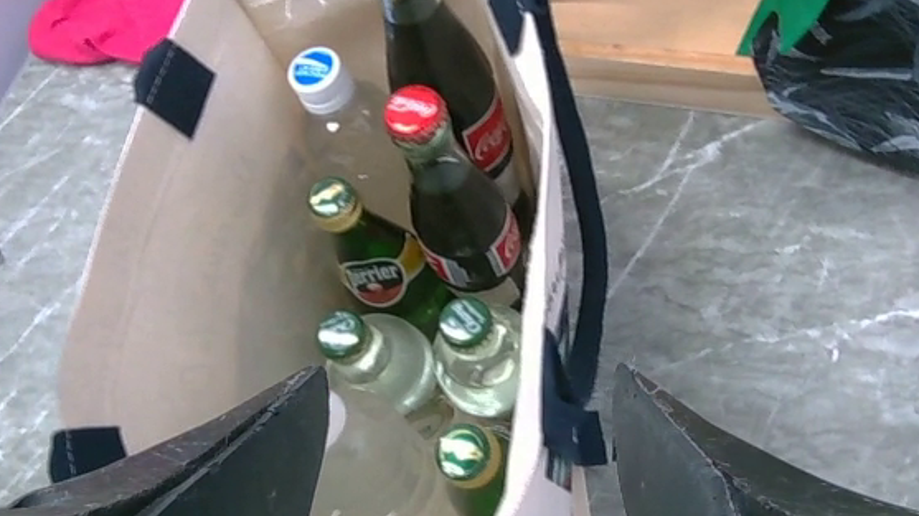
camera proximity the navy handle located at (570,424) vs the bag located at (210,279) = navy handle
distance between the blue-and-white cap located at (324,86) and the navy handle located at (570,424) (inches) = 9
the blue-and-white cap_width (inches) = 1
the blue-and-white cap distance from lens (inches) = 14
